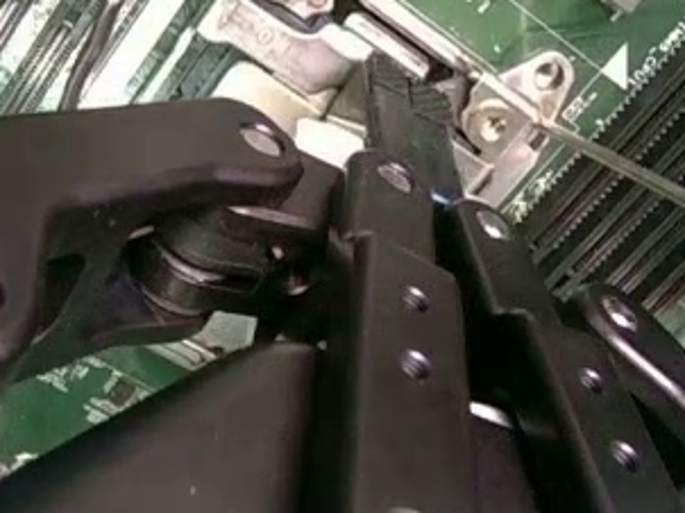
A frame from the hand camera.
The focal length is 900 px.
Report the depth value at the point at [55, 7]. About 147 mm.
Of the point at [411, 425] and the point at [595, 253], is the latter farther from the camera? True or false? true
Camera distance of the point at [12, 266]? Depth: 75 mm.
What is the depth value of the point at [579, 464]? 87 mm, roughly.
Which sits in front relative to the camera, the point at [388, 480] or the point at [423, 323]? The point at [388, 480], I think.
